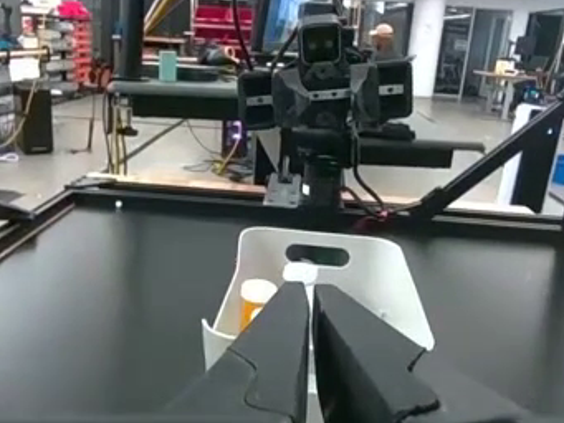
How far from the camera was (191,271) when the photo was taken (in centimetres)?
45.0

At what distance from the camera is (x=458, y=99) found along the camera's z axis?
10.943ft

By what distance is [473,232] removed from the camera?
59.5cm

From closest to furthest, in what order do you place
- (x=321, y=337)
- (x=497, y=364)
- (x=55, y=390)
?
1. (x=321, y=337)
2. (x=55, y=390)
3. (x=497, y=364)

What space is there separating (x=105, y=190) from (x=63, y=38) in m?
3.215

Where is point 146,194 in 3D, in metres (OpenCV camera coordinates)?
(-0.154, -0.020, 0.601)

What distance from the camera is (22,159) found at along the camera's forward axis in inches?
114.07

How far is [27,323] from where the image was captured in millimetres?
366

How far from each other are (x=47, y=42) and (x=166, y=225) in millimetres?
3344

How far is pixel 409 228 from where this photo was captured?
597 millimetres

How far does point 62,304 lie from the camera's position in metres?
0.390

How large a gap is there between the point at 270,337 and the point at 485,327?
0.380 meters

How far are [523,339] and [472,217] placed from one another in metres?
0.251

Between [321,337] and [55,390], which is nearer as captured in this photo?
[321,337]

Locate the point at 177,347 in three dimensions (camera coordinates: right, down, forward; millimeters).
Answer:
(-71, 92, 360)

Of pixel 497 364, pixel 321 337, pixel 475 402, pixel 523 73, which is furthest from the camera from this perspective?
pixel 523 73

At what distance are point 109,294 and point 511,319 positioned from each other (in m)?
0.316

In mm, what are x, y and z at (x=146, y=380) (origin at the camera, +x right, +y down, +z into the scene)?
(-84, 104, 327)

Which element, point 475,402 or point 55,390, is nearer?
point 475,402

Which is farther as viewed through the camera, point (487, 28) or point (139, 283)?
point (487, 28)

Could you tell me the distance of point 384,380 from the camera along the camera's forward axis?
0.066 m

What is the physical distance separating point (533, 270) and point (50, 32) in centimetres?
351.4

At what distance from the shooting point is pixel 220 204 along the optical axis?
1.936 feet
